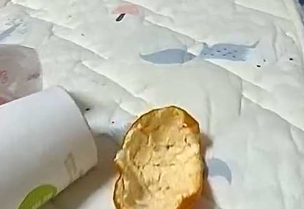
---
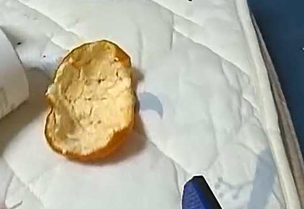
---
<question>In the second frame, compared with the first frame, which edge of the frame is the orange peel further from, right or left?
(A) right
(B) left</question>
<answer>(A) right</answer>
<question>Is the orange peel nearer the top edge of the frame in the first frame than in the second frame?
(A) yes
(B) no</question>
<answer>(B) no</answer>
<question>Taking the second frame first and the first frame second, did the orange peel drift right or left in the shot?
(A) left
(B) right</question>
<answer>(B) right</answer>
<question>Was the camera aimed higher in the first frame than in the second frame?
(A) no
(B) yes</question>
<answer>(B) yes</answer>
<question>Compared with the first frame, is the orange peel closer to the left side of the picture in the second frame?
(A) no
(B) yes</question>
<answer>(B) yes</answer>
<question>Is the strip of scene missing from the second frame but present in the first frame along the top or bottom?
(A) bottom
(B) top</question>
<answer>(B) top</answer>
